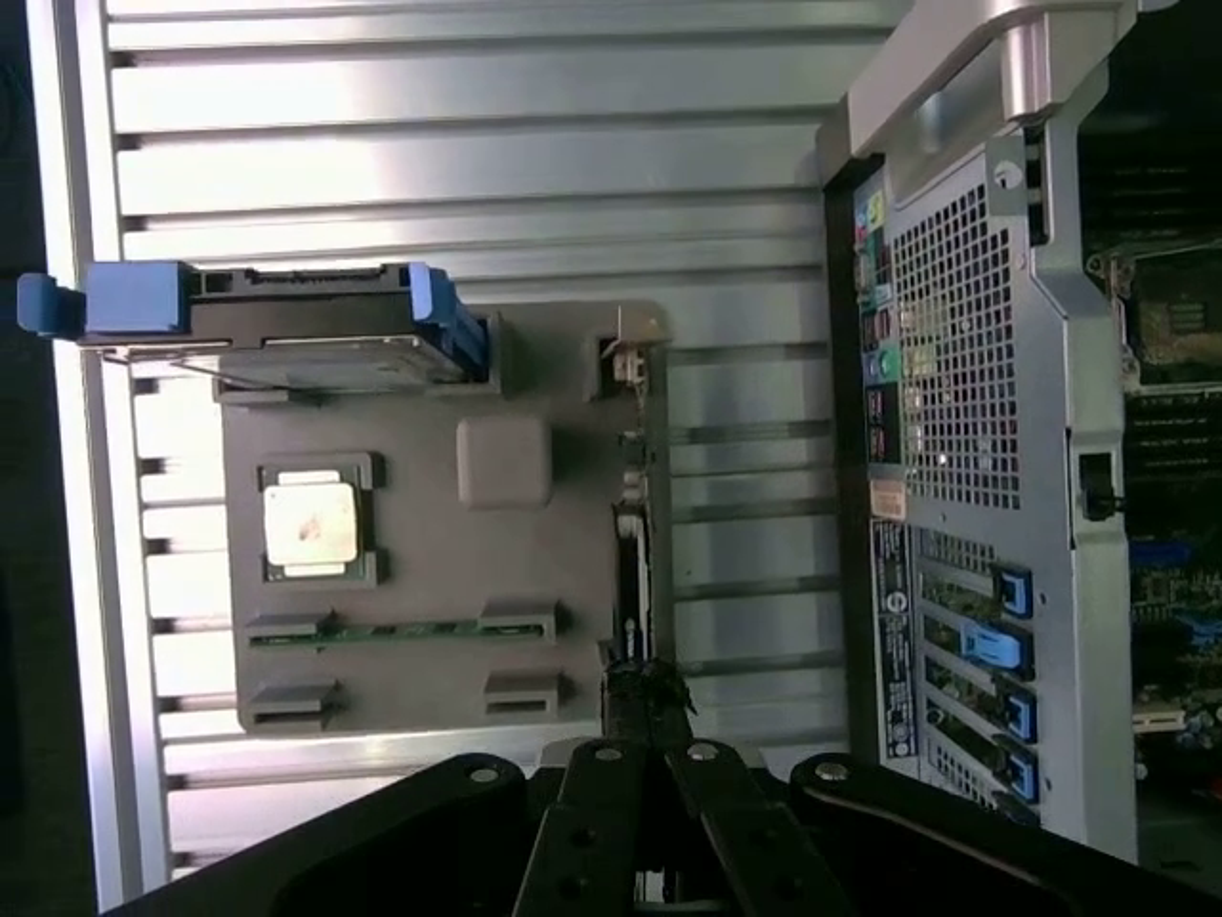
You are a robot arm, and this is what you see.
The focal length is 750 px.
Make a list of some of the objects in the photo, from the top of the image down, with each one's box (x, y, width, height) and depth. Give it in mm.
1. silver computer case: [819, 0, 319, 860], 266 mm
2. gray plastic board: [223, 304, 417, 428], 373 mm
3. CPU processor: [260, 455, 118, 131], 352 mm
4. green RAM stick: [250, 621, 294, 27], 349 mm

